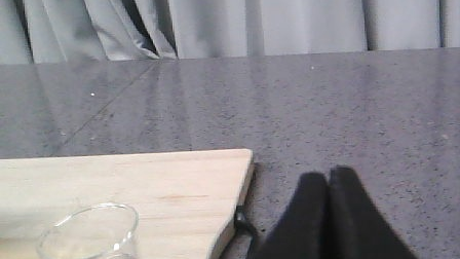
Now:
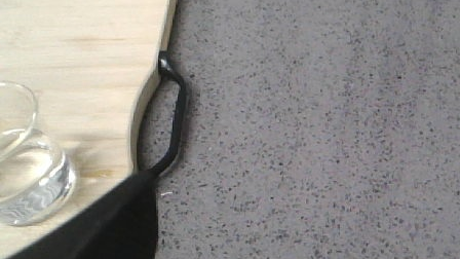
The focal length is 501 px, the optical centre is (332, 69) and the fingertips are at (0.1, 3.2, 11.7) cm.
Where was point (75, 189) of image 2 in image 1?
out of view
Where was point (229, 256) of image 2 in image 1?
out of view
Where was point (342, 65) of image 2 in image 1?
[406, 220]
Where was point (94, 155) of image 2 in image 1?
out of view
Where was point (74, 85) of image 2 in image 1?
[160, 233]
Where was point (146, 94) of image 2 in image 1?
[221, 242]
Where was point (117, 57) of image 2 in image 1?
[200, 209]
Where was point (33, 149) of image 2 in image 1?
out of view
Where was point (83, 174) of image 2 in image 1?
out of view
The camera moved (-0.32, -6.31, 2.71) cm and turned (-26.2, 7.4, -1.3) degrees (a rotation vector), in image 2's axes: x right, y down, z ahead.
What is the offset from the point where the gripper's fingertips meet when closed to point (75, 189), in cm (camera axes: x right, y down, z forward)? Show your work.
Match in image 1: out of view, so can't triangulate
Estimated depth ≈ 26.8 cm
Right of the camera ≈ -13.6 cm
Down from the camera ≈ 6.3 cm
From the fingertips = (right, down, depth) - fingertips = (-13.6, 6.3, 26.8) - (0.1, 3.2, 11.7) = (-13.7, 3.1, 15.1) cm
Would closing now pinch that exact spot? no
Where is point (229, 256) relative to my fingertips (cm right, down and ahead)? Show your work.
Match in image 1: out of view, so can't triangulate
Estimated depth ≈ 26.4 cm
Right of the camera ≈ -5.4 cm
Down from the camera ≈ 9.7 cm
From the fingertips = (right, down, depth) - fingertips = (-5.4, 9.7, 26.4) - (0.1, 3.2, 11.7) = (-5.5, 6.5, 14.7) cm
Would closing now pinch that exact spot? no
